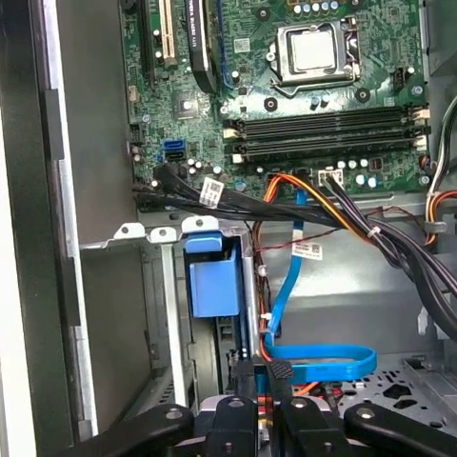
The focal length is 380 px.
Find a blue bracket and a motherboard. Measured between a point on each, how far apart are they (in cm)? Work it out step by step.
Blue bracket: pixel (214, 275), depth ~ 18.0 cm
Motherboard: pixel (248, 90), depth ~ 31.7 cm
Offset across the image ~ 14.2 cm
Depth offset = 31.7 - 18.0 = 13.7 cm
Total distance = sqrt(offset across the image**2 + depth offset**2) = sqrt(14.2**2 + 13.7**2) = 19.7 cm
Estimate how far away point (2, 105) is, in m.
0.167
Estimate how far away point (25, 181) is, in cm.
16.7
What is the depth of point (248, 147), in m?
0.312
